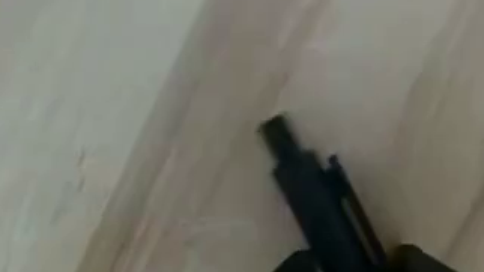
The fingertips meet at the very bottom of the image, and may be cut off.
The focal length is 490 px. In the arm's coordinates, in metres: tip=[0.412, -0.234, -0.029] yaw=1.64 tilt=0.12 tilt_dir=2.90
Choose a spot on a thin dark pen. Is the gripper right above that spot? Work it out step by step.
Thin dark pen: pixel (325, 211)
Spot straight below the gripper: (351, 264)
Offset right in the image ≈ -0.009 m
Offset up in the image ≈ 0.022 m
Image right, in the arm's axes = (cos(yaw), sin(yaw)) = (cos(1.64), sin(1.64)) = (-0.069, 0.998)
Image up, in the arm's axes = (-sin(yaw), cos(yaw)) = (-0.998, -0.069)
Move = offset right × image right + offset up × image up = -0.009 × (-0.069, 0.998) + 0.022 × (-0.998, -0.069) = (-0.021, -0.010) m
Goal = tip + move = (0.412, -0.234) + (-0.021, -0.010) = (0.391, -0.244) m
Length of the move = √((-0.021)² + (-0.010)²) = 0.023 m
Lined up (within 0.02 m)? 0.023 ≥ 0.02, so no
